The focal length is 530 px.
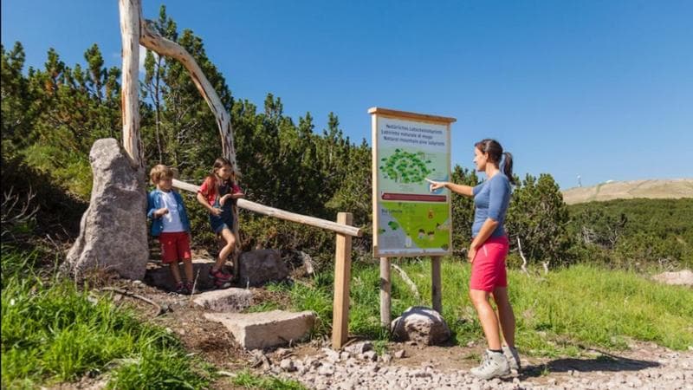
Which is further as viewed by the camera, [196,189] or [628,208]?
[628,208]

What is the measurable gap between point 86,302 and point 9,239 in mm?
1682

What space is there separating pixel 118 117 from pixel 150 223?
1733 millimetres

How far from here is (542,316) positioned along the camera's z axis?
20.4 feet

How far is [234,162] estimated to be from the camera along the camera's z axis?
646cm

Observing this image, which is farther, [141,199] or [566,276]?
[566,276]

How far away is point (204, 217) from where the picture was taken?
7.31 m

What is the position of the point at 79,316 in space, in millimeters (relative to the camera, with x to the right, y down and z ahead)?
(-1749, 797, 3447)

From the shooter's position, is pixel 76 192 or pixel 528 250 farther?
pixel 528 250

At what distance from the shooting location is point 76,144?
25.0 feet

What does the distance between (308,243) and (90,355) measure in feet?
16.3

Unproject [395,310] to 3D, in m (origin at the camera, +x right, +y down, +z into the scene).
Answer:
(0.56, 1.31, 5.98)

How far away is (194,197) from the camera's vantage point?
7.39 metres

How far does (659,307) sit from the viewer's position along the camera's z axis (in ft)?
25.1

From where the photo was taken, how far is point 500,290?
437 centimetres

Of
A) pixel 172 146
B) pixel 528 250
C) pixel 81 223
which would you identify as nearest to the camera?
pixel 81 223

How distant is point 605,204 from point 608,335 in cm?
4861

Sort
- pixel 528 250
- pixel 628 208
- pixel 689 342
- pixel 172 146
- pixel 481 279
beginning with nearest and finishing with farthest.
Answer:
pixel 481 279 → pixel 689 342 → pixel 172 146 → pixel 528 250 → pixel 628 208

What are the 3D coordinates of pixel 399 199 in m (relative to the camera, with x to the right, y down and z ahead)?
(0.54, 0.05, 5.29)

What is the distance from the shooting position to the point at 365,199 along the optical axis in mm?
13023

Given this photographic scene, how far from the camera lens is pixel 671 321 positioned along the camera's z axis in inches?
278

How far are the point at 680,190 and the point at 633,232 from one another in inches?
1496

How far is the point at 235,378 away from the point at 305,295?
187cm
